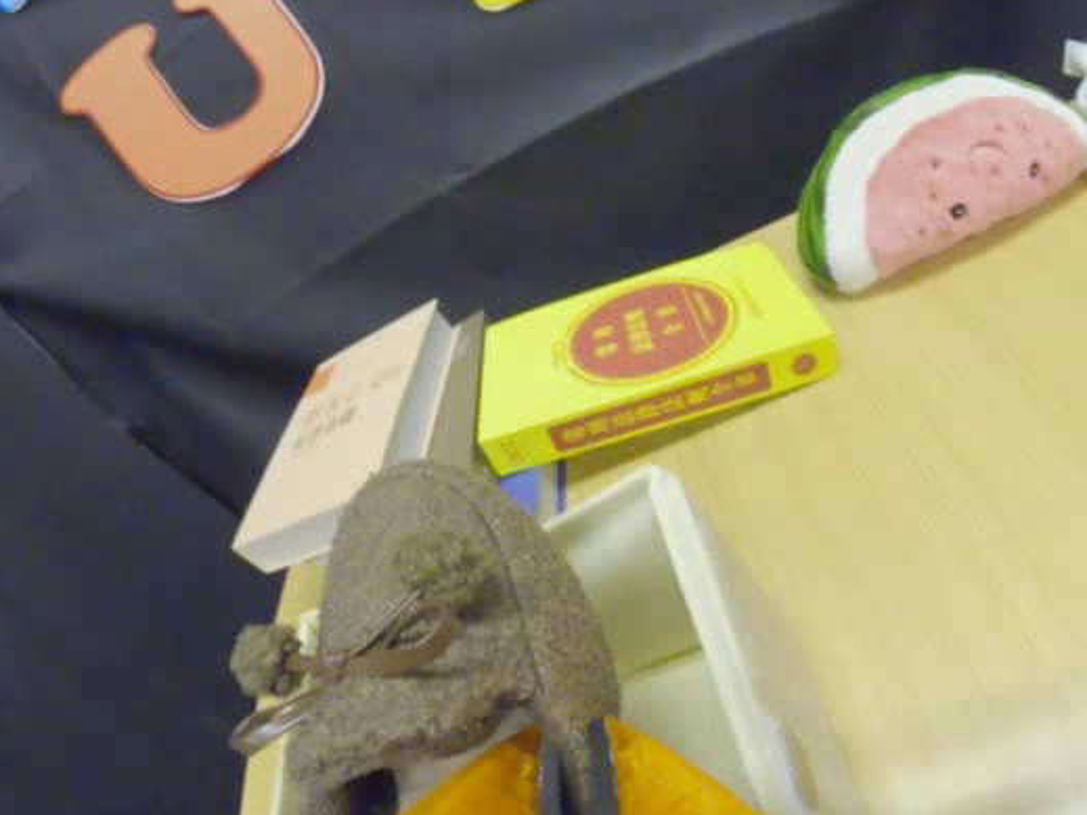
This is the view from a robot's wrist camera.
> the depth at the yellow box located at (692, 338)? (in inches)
19.9
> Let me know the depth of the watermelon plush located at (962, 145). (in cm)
43.8
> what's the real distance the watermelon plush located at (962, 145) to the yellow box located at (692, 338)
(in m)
0.291
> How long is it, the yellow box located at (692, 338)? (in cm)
27.4
